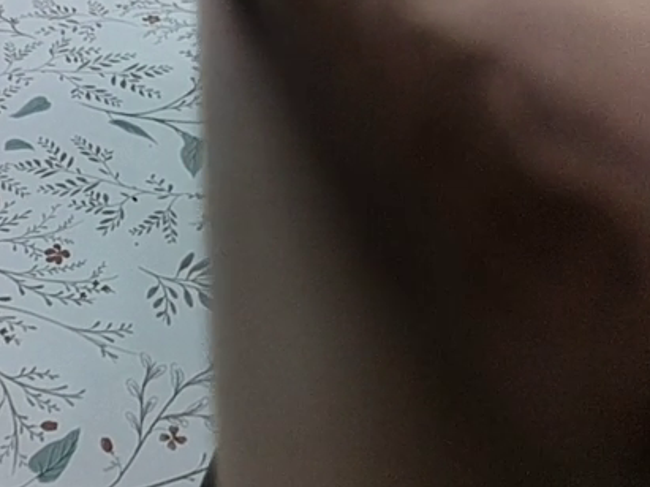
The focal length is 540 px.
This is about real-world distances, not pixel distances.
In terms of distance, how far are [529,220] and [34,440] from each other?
241mm

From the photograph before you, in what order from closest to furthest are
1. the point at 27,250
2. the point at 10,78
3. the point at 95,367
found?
the point at 95,367
the point at 27,250
the point at 10,78

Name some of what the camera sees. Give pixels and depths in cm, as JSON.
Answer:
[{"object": "blurred cardboard", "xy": [467, 256], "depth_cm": 16.5}]

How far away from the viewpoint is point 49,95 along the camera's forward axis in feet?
1.165

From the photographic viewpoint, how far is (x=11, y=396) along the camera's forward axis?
237 millimetres

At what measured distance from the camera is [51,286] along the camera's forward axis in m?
0.276

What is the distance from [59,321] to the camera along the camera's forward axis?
266 millimetres

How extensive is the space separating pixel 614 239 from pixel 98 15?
0.440m

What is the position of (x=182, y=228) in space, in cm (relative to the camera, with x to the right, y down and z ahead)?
(-8.6, -0.9, 31.7)

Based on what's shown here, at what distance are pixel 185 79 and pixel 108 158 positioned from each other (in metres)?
0.098

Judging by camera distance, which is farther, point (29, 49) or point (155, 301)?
point (29, 49)

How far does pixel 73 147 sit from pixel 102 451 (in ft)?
0.668

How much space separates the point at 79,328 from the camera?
0.268 meters

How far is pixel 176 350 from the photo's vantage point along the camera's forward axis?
0.899 feet

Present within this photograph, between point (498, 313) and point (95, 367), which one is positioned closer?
point (498, 313)

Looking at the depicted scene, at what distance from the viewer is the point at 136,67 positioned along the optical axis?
0.390 m

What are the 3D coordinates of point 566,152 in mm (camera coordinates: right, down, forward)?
(86, -30, 175)

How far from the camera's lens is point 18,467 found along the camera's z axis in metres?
0.219
